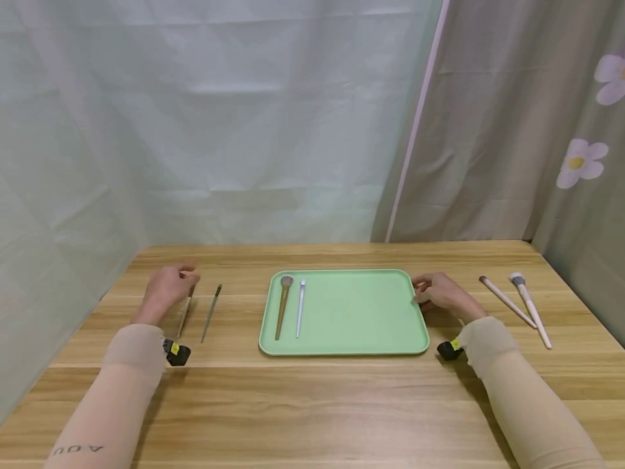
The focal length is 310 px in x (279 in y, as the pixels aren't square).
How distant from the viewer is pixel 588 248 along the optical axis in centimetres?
60.6

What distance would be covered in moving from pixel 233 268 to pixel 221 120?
359 mm

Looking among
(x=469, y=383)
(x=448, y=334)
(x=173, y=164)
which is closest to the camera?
(x=469, y=383)

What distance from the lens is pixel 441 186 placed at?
67.6 cm

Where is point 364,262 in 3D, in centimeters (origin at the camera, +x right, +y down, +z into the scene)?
(12.2, 7.2, 71.9)

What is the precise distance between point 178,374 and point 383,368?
34.2cm

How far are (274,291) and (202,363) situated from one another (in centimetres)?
19.6

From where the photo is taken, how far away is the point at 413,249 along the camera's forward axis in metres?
0.758

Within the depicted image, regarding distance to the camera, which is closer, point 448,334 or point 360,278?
point 448,334

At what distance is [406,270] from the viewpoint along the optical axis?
26.93 inches

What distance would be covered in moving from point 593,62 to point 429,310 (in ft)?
1.862

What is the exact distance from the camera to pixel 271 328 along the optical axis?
58.1cm

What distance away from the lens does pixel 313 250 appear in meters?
0.769

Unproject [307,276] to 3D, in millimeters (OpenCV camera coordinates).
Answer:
(-10, 104, 687)

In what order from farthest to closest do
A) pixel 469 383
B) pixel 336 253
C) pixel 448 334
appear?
pixel 336 253
pixel 448 334
pixel 469 383

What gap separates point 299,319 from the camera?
59.5 cm

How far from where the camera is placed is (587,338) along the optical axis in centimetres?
52.9

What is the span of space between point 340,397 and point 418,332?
188 mm

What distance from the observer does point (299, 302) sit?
629 millimetres

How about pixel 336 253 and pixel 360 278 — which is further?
pixel 336 253

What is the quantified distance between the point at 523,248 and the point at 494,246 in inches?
2.81

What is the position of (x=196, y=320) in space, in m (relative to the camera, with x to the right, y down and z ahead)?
(-0.230, 0.188, 0.614)

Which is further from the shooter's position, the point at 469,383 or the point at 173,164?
the point at 173,164
